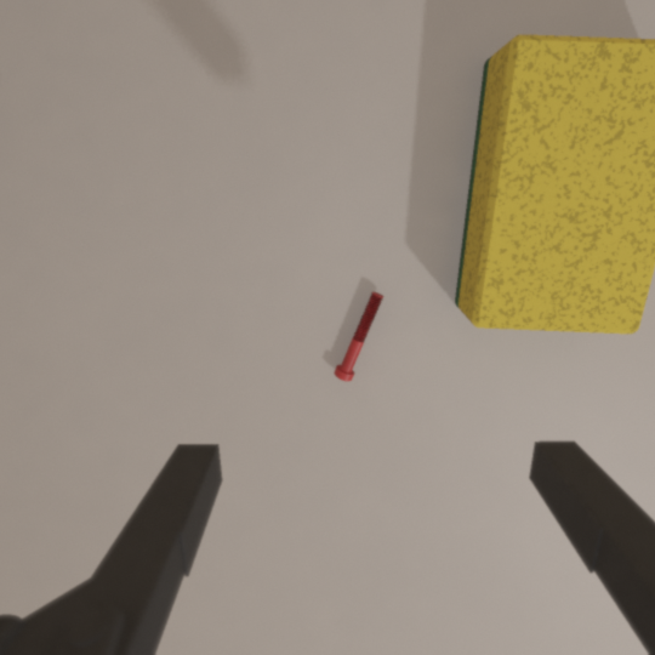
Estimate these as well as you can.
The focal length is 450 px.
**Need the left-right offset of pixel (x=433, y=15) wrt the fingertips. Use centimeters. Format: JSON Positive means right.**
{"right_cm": 2.8}

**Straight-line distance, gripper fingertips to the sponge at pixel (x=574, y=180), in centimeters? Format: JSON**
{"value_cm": 12.2}

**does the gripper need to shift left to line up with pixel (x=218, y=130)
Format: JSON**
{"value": true}

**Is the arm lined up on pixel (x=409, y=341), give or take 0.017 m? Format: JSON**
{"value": false}

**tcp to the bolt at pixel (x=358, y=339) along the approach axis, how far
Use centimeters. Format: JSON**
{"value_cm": 10.0}

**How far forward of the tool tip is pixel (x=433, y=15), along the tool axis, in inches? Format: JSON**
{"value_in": 4.3}

